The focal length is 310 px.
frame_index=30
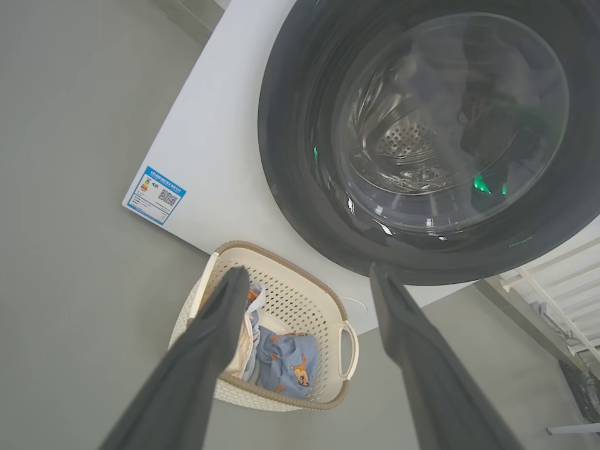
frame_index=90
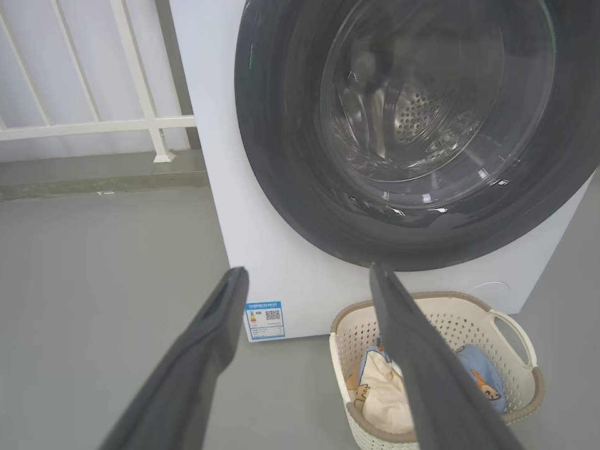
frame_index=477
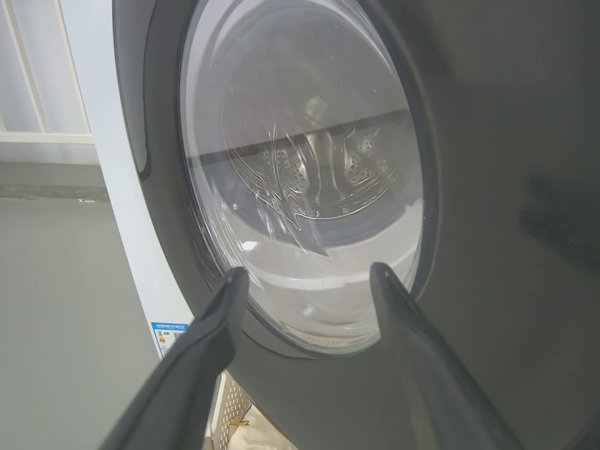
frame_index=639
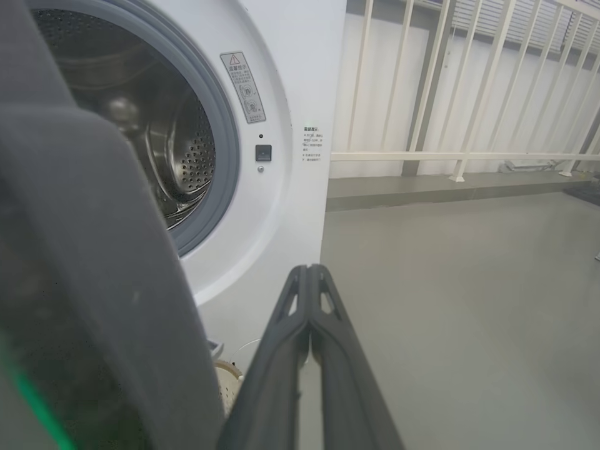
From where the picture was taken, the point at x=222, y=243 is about 44.7 cm away.
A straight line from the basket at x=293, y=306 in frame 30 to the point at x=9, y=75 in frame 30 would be 65.4 cm long.
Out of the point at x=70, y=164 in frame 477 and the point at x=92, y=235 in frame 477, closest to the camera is the point at x=92, y=235 in frame 477.
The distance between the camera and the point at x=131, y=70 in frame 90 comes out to 95.8 cm.
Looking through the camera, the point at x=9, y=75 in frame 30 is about 53.8 cm away.
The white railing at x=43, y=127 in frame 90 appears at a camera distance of 105.7 cm.
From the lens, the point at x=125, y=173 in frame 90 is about 113.9 cm away.
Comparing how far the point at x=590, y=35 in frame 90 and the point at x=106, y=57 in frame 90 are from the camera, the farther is the point at x=106, y=57 in frame 90.
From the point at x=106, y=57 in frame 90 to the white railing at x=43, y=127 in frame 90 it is 33.4 cm.
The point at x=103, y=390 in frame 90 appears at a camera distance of 55.6 cm.
